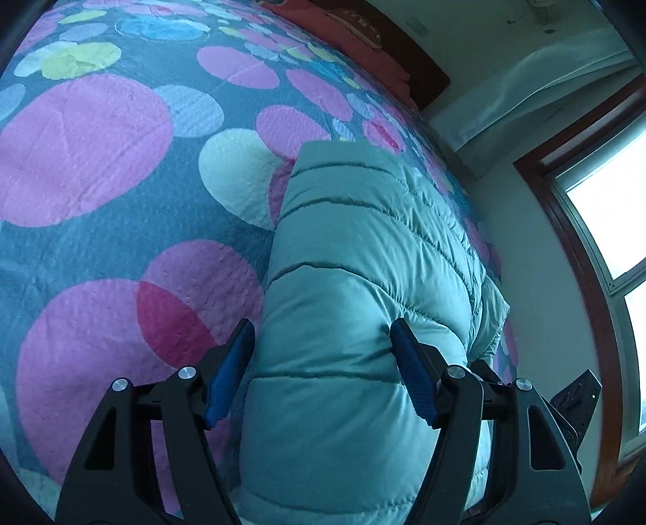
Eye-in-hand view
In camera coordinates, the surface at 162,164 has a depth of fourteen centimetres.
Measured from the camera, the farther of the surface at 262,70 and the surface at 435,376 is the surface at 262,70.
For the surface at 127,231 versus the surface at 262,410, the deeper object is the surface at 127,231.
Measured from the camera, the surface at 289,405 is nine centimetres away.
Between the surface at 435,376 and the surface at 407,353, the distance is two centimetres.
